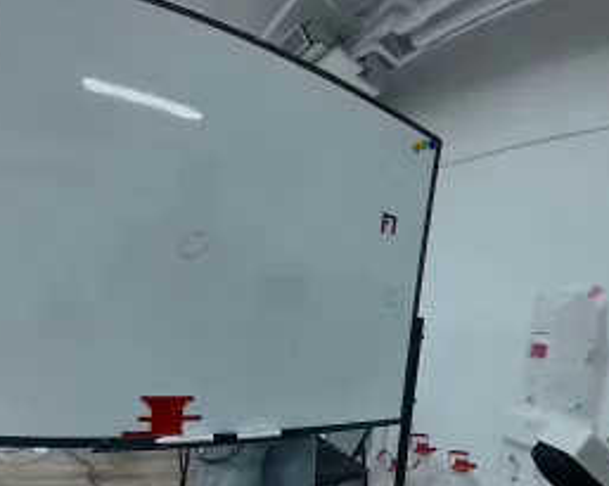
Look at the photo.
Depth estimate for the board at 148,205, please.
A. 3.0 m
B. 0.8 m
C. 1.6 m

B. 0.8 m

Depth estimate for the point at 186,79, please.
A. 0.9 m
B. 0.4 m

A. 0.9 m

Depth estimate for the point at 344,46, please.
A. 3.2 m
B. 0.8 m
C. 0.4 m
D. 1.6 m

A. 3.2 m

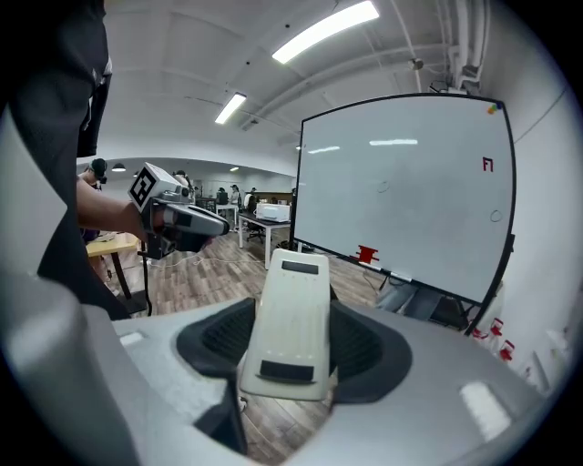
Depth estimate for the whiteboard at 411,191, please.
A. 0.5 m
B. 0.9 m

A. 0.5 m

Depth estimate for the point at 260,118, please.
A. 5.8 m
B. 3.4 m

B. 3.4 m

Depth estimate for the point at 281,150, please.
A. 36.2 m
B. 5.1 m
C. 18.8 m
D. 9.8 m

B. 5.1 m

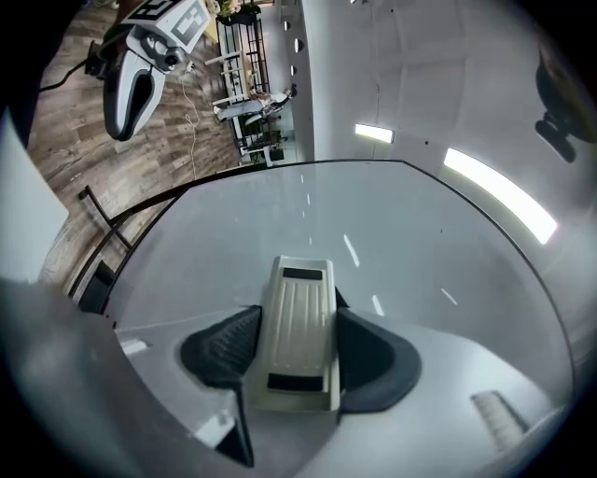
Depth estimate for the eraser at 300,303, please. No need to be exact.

0.1 m

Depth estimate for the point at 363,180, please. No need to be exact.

0.4 m

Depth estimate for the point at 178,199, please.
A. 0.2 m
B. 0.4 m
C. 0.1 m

B. 0.4 m

